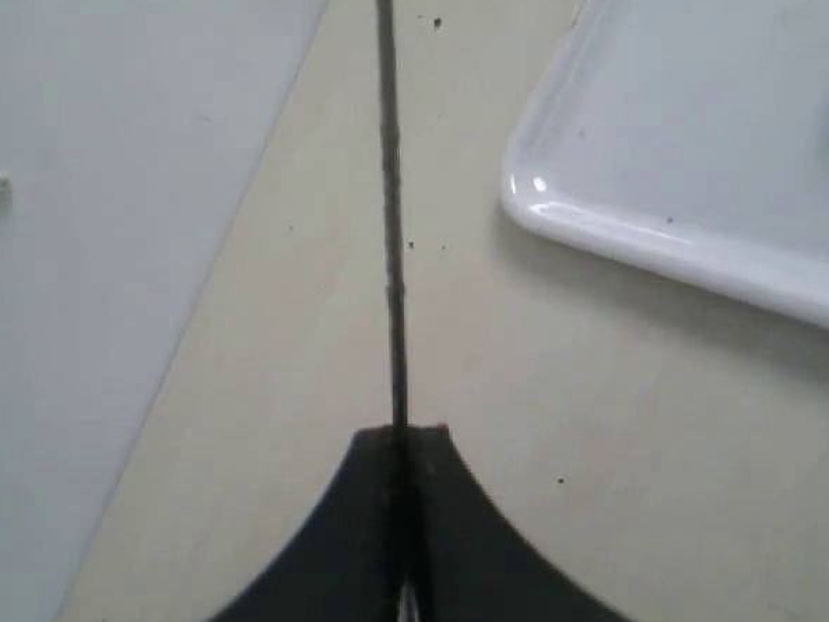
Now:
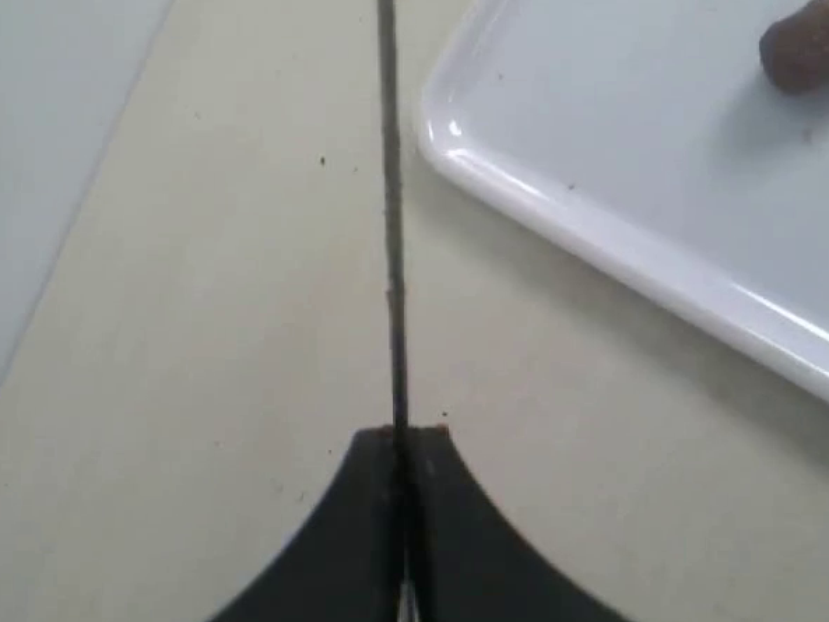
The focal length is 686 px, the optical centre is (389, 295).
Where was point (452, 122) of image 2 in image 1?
[536, 179]
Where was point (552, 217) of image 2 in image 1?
[654, 247]
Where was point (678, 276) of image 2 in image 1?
[808, 281]
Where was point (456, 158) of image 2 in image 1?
[541, 211]
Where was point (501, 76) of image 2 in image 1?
[582, 131]
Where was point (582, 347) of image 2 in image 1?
[709, 377]
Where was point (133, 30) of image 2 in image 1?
[238, 162]
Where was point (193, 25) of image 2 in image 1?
[291, 152]
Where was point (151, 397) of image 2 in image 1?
[252, 499]
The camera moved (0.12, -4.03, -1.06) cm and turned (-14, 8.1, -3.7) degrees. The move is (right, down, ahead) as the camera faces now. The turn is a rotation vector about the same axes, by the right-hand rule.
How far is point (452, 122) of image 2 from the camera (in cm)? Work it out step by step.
Same point in image 1: (536, 179)
Lens distortion: small
With the camera's turn undone = (536, 179) rotated by (14, -8.1, 3.7) degrees = (457, 7)
Disparity in y = 7 - 122 = -115 px
Pixels from centre = 7 - 295 = -288 px
Depth = (focal length * move down - pixels from centre * move ahead) / disparity = (686 * (-4.03) - (-288) * (-1.06)) / (-115) = (-2764.58 - 305.28) / (-115) = -3069.86 / (-115) = 26.7 cm
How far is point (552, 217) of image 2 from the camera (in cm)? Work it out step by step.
Same point in image 1: (654, 247)
Lens distortion: small
With the camera's turn undone = (654, 247) rotated by (14, -8.1, 3.7) degrees = (564, 93)
Disparity in y = 93 - 217 = -124 px
Pixels from centre = 93 - 295 = -202 px
Depth = (focal length * move down - pixels from centre * move ahead) / disparity = (686 * (-4.03) - (-202) * (-1.06)) / (-124) = (-2764.58 - 214.12) / (-124) = -2978.7 / (-124) = 24.0 cm
